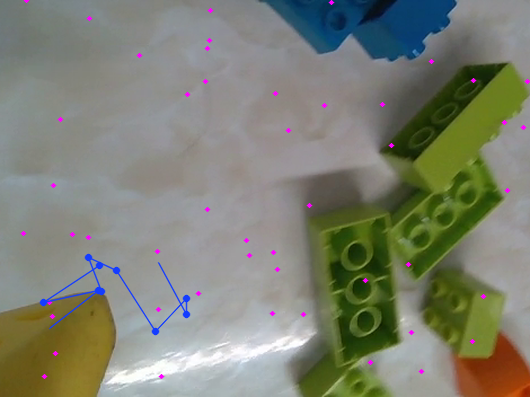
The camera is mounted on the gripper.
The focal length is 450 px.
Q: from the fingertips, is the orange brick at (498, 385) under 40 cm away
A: yes
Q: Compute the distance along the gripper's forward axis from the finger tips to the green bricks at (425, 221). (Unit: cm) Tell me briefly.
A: About 11.0 cm.
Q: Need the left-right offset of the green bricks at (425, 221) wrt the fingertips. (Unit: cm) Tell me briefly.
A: Close to 4.6 cm right.
